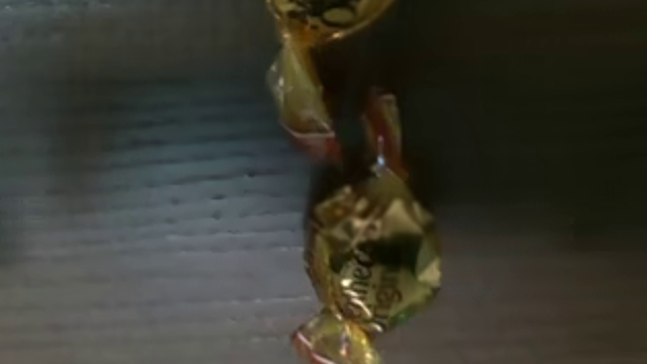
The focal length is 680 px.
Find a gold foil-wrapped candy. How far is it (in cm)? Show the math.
Location: (372, 247)
Edge pixels: (309, 243), (439, 261)
Apparent span = sqrt((439 - 309)**2 + (261 - 243)**2) = 131 px
Actual span ~ 2.1 cm
Depth = focal length * actual span / apparent span = 680 * 2.1 / 131 = 10.9 cm
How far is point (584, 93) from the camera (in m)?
0.109
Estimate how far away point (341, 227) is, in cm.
10.5
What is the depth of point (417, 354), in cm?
13.5
